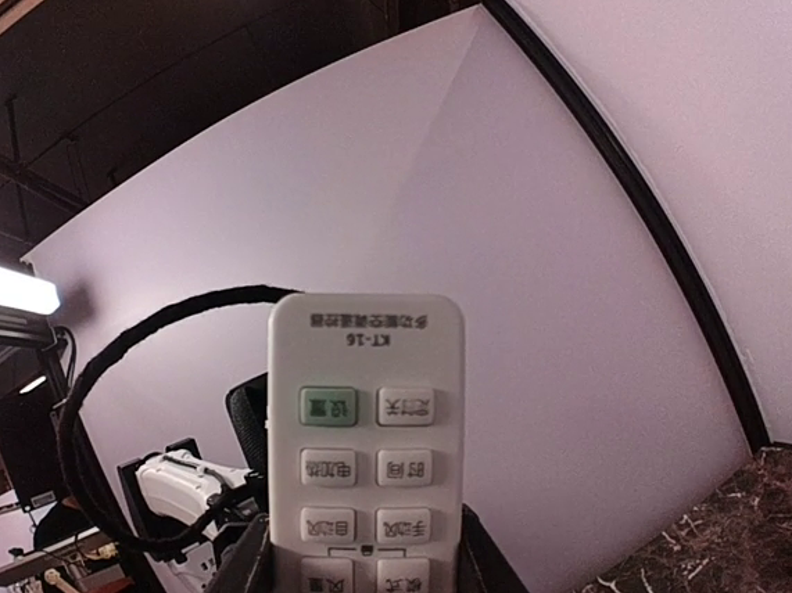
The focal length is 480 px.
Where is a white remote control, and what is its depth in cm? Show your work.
Location: (366, 369)
Endpoints: (268, 459), (461, 459)
Apparent size = 461 - 268 = 193 px
Real size ≈ 3.5 cm
Distance = focal length * real size / apparent size = 480 * 3.5 / 193 = 8.7 cm
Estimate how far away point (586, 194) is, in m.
0.697
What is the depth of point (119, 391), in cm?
70.6
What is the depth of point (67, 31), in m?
2.111
